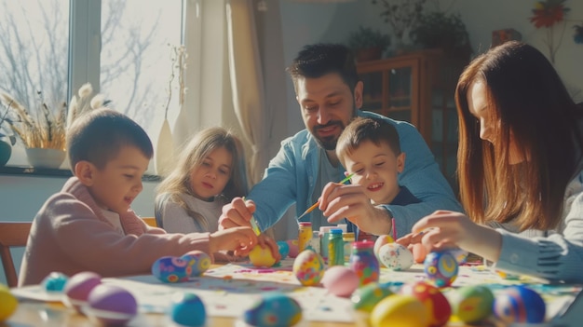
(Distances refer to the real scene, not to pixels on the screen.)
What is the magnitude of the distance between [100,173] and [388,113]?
2.96 metres

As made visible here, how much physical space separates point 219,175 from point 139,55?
128 centimetres

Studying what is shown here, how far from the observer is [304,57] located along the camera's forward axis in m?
2.21

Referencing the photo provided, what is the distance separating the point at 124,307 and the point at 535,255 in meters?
0.69

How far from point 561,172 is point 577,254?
25 cm

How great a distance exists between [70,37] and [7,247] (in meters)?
1.64

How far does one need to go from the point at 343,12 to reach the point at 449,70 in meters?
0.91

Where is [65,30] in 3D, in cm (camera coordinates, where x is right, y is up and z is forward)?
(-103, 61, 295)

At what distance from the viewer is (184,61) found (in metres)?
3.40

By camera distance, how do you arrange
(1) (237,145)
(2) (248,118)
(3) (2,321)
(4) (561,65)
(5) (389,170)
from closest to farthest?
(3) (2,321), (5) (389,170), (1) (237,145), (2) (248,118), (4) (561,65)

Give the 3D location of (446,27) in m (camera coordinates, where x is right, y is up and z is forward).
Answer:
(0.99, 0.87, 4.12)

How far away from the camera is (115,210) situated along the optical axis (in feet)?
4.77

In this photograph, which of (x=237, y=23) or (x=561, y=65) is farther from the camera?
(x=561, y=65)

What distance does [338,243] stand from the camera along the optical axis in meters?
1.25

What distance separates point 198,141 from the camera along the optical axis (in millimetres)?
2307

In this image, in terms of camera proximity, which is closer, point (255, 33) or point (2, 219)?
point (2, 219)

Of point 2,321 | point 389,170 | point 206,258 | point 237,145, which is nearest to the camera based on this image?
point 2,321

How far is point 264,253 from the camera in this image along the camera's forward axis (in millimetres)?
1305

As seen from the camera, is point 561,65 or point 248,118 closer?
point 248,118

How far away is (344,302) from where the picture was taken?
2.84 ft

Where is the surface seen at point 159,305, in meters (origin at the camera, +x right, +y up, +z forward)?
(-0.17, -0.18, 0.82)

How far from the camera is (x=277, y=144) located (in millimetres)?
3490

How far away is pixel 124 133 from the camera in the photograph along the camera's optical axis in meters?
1.45
